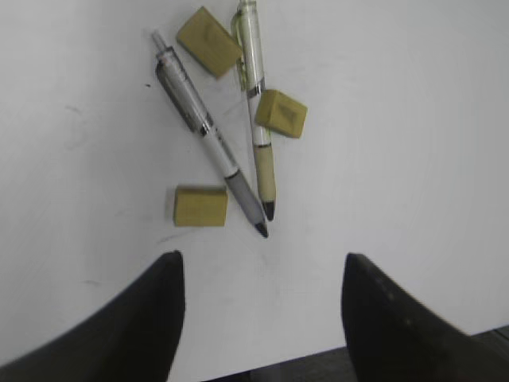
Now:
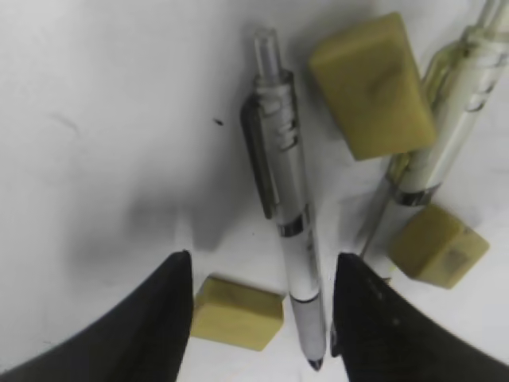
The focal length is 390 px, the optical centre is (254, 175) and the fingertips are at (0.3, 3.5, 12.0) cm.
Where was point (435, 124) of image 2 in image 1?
[240, 47]
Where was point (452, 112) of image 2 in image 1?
[247, 41]
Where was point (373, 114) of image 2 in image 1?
[213, 50]
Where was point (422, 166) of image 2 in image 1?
[249, 72]
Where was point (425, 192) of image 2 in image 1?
[258, 84]
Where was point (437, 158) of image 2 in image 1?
[252, 64]
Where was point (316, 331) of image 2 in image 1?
[248, 197]
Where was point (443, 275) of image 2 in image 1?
[287, 123]
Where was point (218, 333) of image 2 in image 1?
[193, 218]
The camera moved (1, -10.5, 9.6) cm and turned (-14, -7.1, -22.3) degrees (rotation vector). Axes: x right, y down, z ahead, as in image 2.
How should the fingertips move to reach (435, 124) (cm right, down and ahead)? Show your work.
Same point in image 1: (240, 47)
Lens distortion: small
Corrected for the turn = (240, 47) rotated by (14, 7.1, 22.3) degrees = (365, -55)
Parallax in y = -55 - 124 = -179 px
Pixels from centre = -55 - 175 = -230 px
Depth = (focal length * move down - pixels from centre * move ahead) / parallax = (390 * (-10.5) - (-230) * 9.6) / (-179) = (-4095 - (-2208)) / (-179) = -1887 / (-179) = 10.5 cm
Right of the camera = (x - centre x) * depth / focal length = (435 - 254) * 10.5 / 390 = 4.9 cm
Down from the camera = (y - centre y) * depth / focal length = (124 - 175) * 10.5 / 390 = -1.4 cm
Offset = (right, down, depth) - fingertips = (4.9, -1.4, 10.5) - (0.3, 3.5, 12.0) = (4.6, -4.9, -1.5) cm
If I closed now, would that point be between the fingertips? no
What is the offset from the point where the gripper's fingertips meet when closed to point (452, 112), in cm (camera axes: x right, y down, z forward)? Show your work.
Same point in image 1: (247, 41)
Lens distortion: small
Corrected for the turn = (247, 41) rotated by (14, 7.1, 22.3) degrees = (376, -60)
Parallax in y = -60 - 112 = -172 px
Pixels from centre = -60 - 175 = -235 px
Depth = (focal length * move down - pixels from centre * move ahead) / parallax = (390 * (-10.5) - (-235) * 9.6) / (-172) = (-4095 - (-2256)) / (-172) = -1839 / (-172) = 10.7 cm
Right of the camera = (x - centre x) * depth / focal length = (452 - 254) * 10.7 / 390 = 5.4 cm
Down from the camera = (y - centre y) * depth / focal length = (112 - 175) * 10.7 / 390 = -1.7 cm
Offset = (right, down, depth) - fingertips = (5.4, -1.7, 10.7) - (0.3, 3.5, 12.0) = (5.1, -5.2, -1.3) cm
If I closed now, would that point be between the fingertips? no
